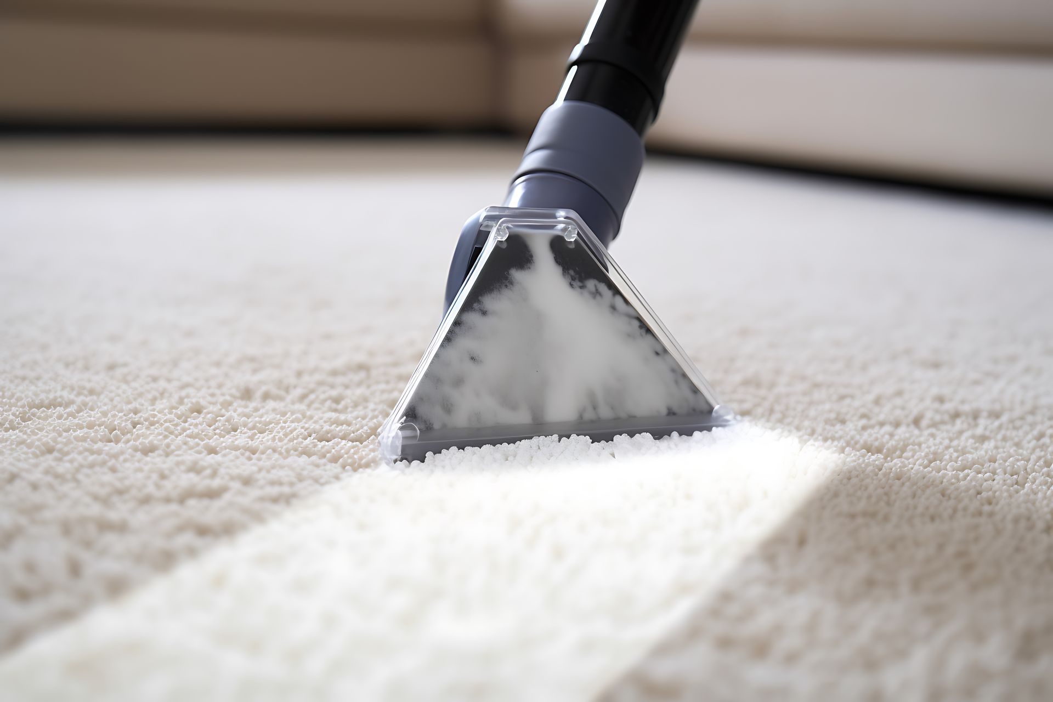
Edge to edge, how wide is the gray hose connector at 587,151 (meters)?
around 0.040 meters

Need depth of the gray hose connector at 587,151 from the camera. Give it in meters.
around 0.443 meters

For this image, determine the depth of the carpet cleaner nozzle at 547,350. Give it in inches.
around 16.3 inches

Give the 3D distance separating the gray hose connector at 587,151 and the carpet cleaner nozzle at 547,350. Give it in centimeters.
around 7.6 centimeters

